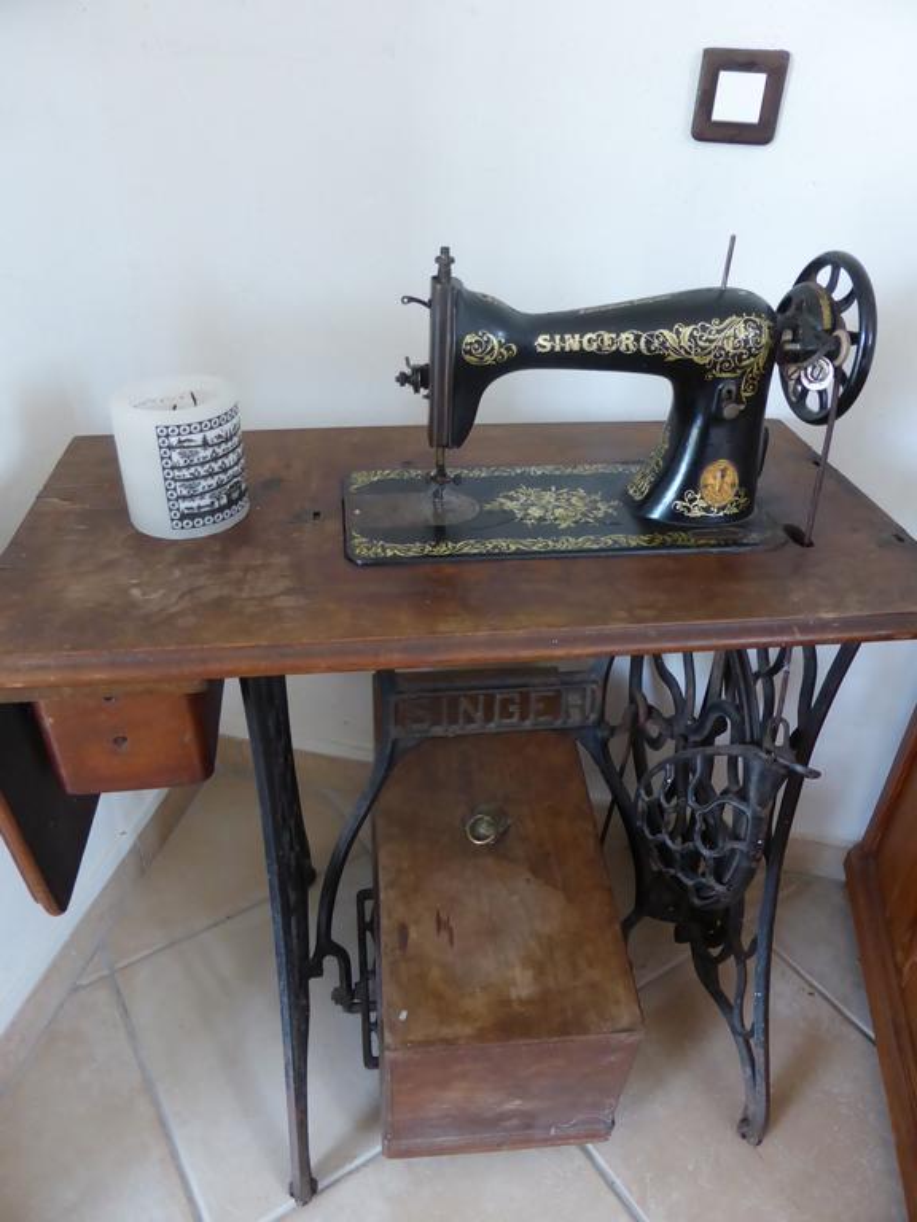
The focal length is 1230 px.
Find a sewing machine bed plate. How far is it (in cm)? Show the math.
Location: (522, 516)
Endpoints: (344, 509), (780, 529)
Size in the image = √((780 - 344)² + (529 - 509)²) = 436 px
Actual size ≈ 36.6 cm
Distance from the camera = focal length · actual size / size in the image = 1230 · 36.6 / 436 = 103.3 cm
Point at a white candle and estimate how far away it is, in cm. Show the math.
Location: (180, 455)
Endpoints: (166, 379), (196, 538)
Size in the image = √((196 - 166)² + (538 - 379)²) = 162 px
Actual size ≈ 12.9 cm
Distance from the camera = focal length · actual size / size in the image = 1230 · 12.9 / 162 = 97.9 cm
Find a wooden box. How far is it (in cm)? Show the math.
Location: (499, 952)
Endpoints: (486, 739), (508, 1146)
Size in the image = √((508 - 486)² + (1146 - 739)²) = 408 px
Actual size ≈ 39.0 cm
Distance from the camera = focal length · actual size / size in the image = 1230 · 39.0 / 408 = 117.6 cm
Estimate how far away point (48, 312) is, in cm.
122.8
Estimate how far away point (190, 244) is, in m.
1.206
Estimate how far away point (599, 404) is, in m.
1.305
